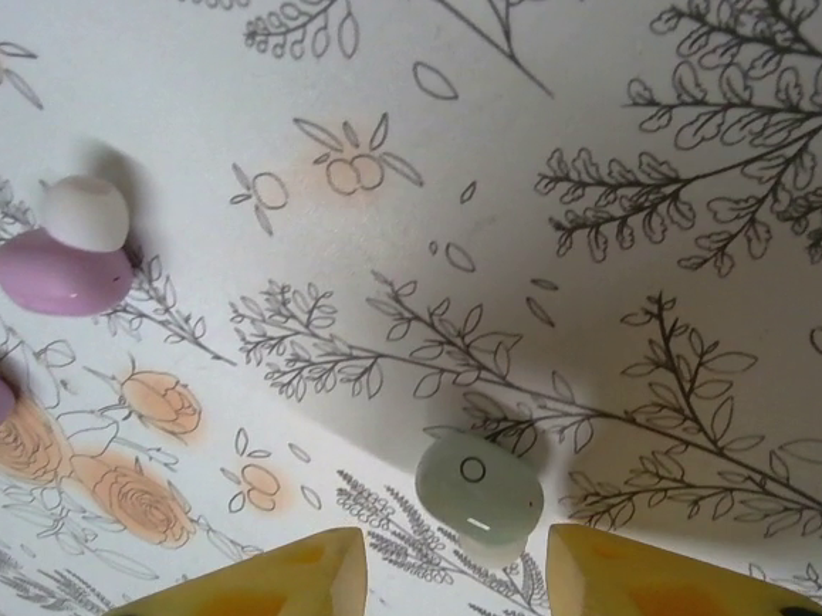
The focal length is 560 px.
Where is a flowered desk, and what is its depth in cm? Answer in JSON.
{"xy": [730, 128], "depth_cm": 6.3}
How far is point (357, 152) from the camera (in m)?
0.077
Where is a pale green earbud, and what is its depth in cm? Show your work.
Position in the image: (477, 493)
Edges: (418, 468), (534, 528)
Size in the image = sqrt((534 - 418)**2 + (528 - 468)**2) = 131 px
Real size ~ 2.1 cm
Distance = focal length * real size / size in the image = 560 * 2.1 / 131 = 9.0 cm
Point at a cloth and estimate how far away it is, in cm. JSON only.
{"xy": [730, 85], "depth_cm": 6.2}
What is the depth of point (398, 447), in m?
0.103
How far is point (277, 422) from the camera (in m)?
0.108
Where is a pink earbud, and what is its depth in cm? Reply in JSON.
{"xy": [60, 271], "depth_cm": 8.7}
